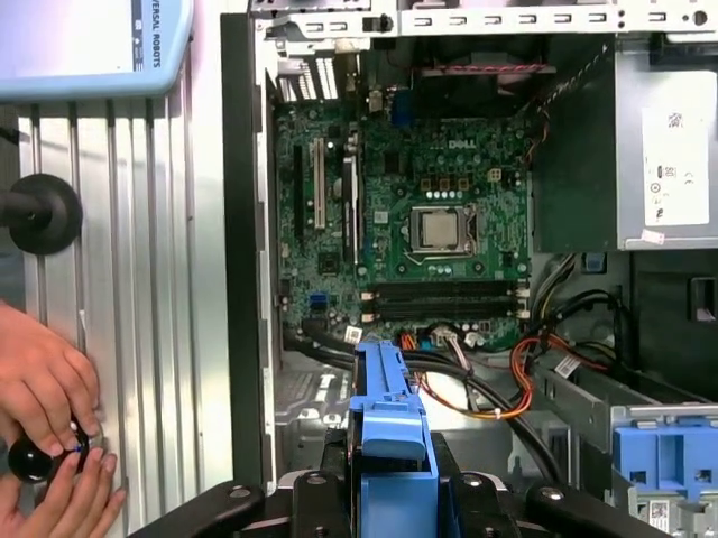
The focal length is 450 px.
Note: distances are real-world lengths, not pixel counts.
Point x=423, y=382 and point x=288, y=247 are 18 cm apart.
The picture puts point x=423, y=382 at a depth of 38 cm.
In the comparison between point x=564, y=195 and point x=637, y=263, the closer to the camera is point x=564, y=195.
The direct distance between point x=555, y=267 and point x=637, y=263 works out to 8 cm.
Point x=288, y=247 appears at a camera distance of 43 cm.
From the viewpoint of this photo, point x=35, y=59 is 42 cm away.
The real-world distance between point x=564, y=195 and point x=35, y=59 is approximately 50 cm.
